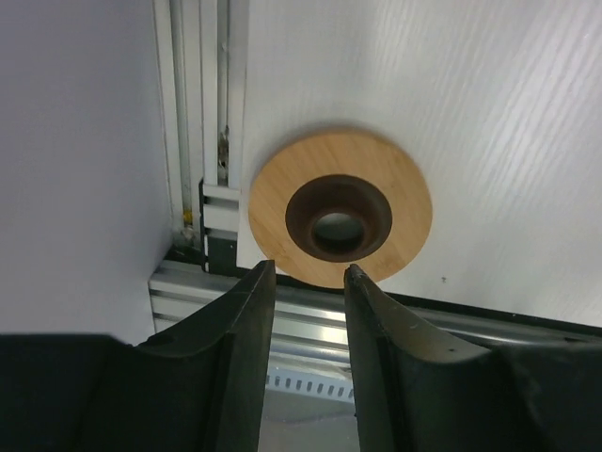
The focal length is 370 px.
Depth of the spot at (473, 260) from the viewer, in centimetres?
26.4
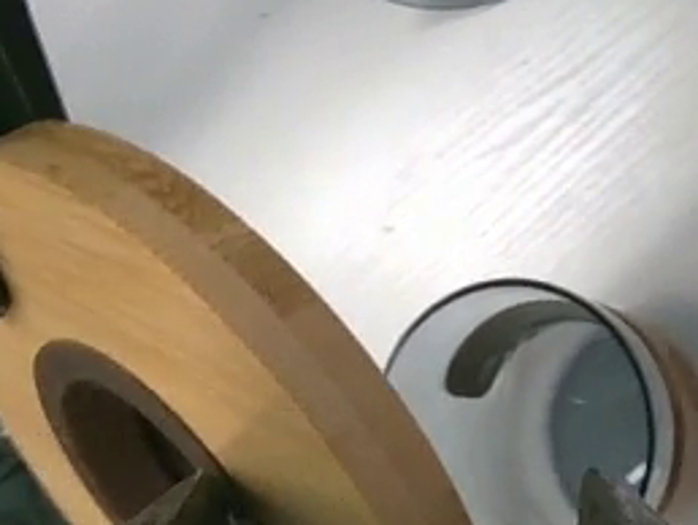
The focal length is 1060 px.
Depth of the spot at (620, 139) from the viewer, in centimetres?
36.9
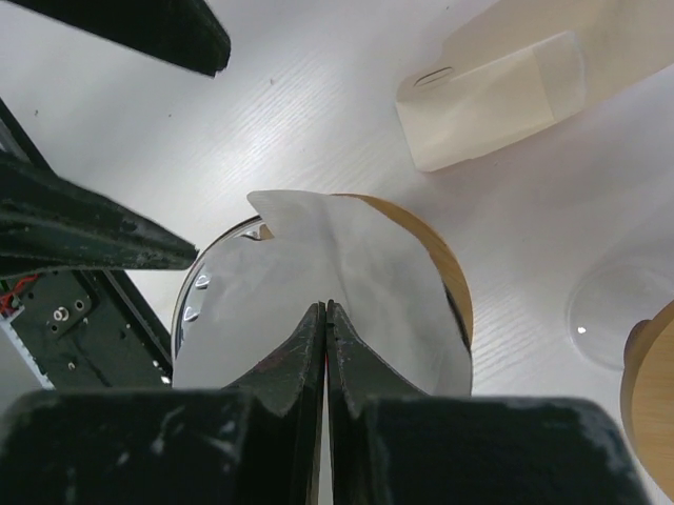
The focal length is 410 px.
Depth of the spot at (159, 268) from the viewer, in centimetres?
9.5
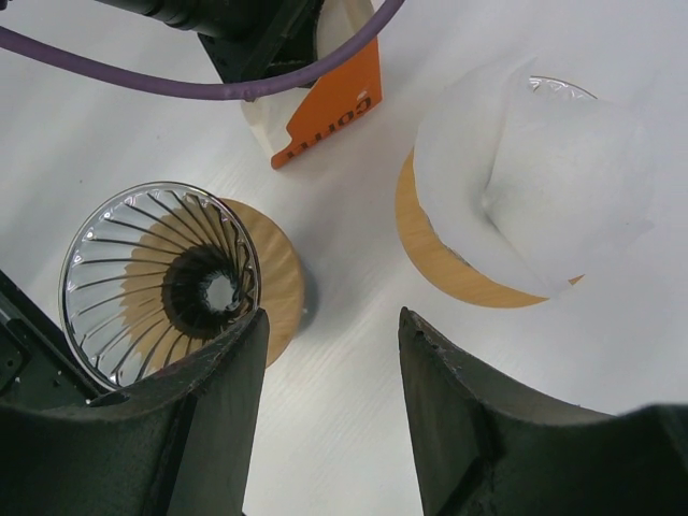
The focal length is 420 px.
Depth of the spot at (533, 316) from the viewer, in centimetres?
36.5
